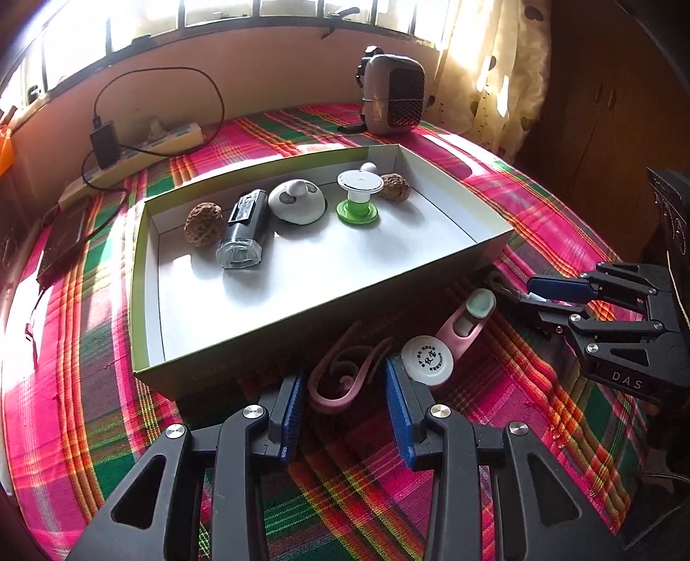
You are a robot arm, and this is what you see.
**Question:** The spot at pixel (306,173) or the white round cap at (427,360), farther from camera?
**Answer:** the spot at pixel (306,173)

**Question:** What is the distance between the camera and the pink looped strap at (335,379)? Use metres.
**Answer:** about 0.12 m

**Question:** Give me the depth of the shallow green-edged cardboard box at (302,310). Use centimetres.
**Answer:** about 10 cm

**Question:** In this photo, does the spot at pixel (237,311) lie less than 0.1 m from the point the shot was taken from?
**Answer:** nope

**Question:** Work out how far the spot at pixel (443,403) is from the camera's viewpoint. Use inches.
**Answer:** about 5 in

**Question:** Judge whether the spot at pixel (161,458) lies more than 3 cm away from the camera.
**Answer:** yep

